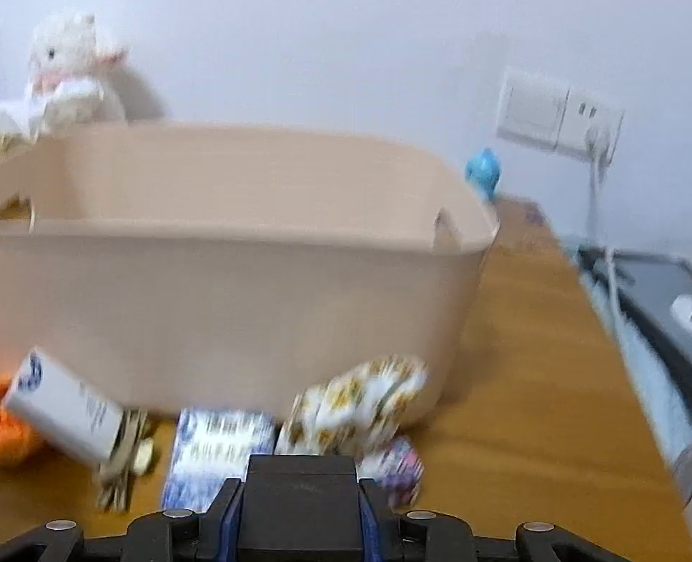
The spot at pixel [264, 468] and the spot at pixel [654, 541]: how much farther off is the second one?
A) 6.1 cm
B) 10.1 cm
C) 16.6 cm
B) 10.1 cm
How far from the spot at pixel [348, 555] is the spot at pixel [264, 468]?
A) 7.5 cm
B) 3.5 cm
B) 3.5 cm
So how far is the spot at pixel [429, 253] from the spot at pixel [294, 311]?
A) 10.0 cm
B) 6.2 cm
C) 16.1 cm
D) 3.9 cm
B) 6.2 cm
How much farther off is the spot at pixel [429, 253] than the spot at pixel [348, 555]?
A) 5.2 cm
B) 11.3 cm
B) 11.3 cm
Is the camera closer to the spot at pixel [414, 464] than to the spot at pixel [59, 61]?
A) Yes
B) No
A) Yes
what depth is the spot at pixel [294, 311] at
A) 11.4 cm
B) 22.8 cm
B) 22.8 cm
Distance between the spot at pixel [414, 464] and the spot at pixel [59, 61] please
A) 101.2 cm
B) 65.4 cm
C) 42.2 cm
D) 27.3 cm
B) 65.4 cm
